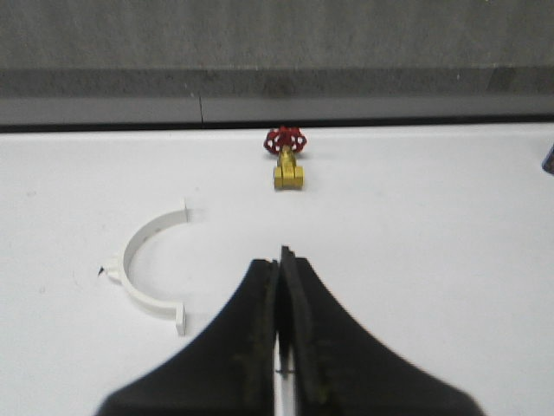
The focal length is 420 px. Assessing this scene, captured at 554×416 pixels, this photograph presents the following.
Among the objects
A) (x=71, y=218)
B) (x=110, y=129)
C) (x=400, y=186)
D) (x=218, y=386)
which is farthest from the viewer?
(x=110, y=129)

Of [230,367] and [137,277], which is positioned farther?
[137,277]

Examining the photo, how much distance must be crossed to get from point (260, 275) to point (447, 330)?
0.31m

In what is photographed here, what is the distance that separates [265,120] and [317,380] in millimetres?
522

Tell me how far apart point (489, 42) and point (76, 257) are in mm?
562

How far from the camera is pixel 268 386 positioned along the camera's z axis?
64mm

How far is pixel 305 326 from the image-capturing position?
83mm

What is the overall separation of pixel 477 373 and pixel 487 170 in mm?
260

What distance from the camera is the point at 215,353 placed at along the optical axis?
72 millimetres

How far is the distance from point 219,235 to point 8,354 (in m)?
0.20

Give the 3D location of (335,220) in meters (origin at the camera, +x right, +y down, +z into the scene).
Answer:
(0.062, 0.034, 0.458)

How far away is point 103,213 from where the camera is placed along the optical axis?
46.1 cm

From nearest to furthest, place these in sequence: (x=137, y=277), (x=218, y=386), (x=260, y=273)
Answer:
(x=218, y=386)
(x=260, y=273)
(x=137, y=277)

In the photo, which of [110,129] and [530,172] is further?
[110,129]

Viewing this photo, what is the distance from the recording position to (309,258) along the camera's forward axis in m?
0.42

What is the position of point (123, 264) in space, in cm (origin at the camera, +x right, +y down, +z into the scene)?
(-14.1, 6.9, 39.0)

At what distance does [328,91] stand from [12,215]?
38.9 cm

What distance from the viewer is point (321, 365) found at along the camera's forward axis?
68 mm

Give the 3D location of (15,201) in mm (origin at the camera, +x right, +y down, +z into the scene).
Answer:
(-289, 14, 471)

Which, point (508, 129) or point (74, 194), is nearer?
point (74, 194)

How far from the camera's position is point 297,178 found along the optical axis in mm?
479

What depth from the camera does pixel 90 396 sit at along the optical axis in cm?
32.5

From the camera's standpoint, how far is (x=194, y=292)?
0.39m
